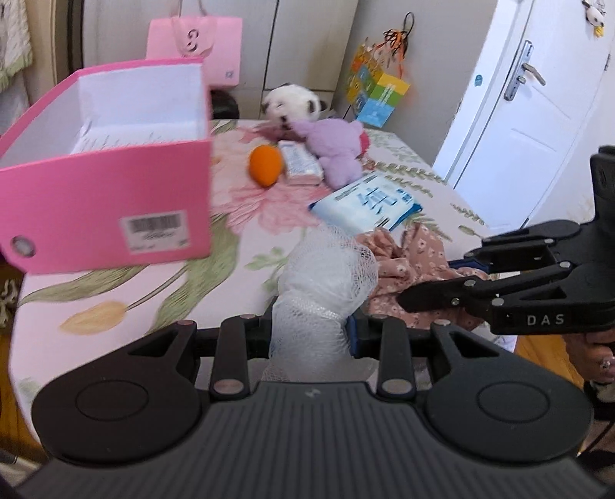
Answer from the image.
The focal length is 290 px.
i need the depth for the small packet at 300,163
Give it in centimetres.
Approximately 33.2 cm.
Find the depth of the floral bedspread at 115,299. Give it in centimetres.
18.0 cm from the camera.
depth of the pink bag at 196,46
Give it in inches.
That's 27.5 in.
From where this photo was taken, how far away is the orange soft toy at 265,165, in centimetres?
It's about 30.4 cm away.
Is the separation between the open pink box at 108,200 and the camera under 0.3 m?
yes
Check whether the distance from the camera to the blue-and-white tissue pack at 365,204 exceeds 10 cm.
yes
